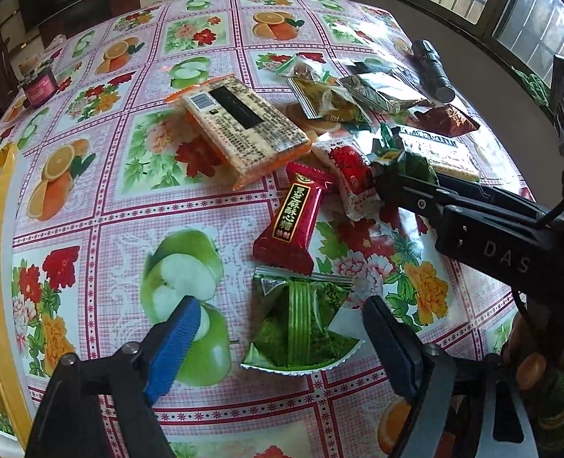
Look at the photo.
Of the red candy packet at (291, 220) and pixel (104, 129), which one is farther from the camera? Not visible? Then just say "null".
pixel (104, 129)
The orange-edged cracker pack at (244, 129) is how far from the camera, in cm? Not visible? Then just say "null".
about 15.0 centimeters
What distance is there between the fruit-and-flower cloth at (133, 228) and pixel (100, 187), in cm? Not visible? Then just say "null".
about 5.2 centimeters
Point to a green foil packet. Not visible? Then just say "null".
(303, 327)
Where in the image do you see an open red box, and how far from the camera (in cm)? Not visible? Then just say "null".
null
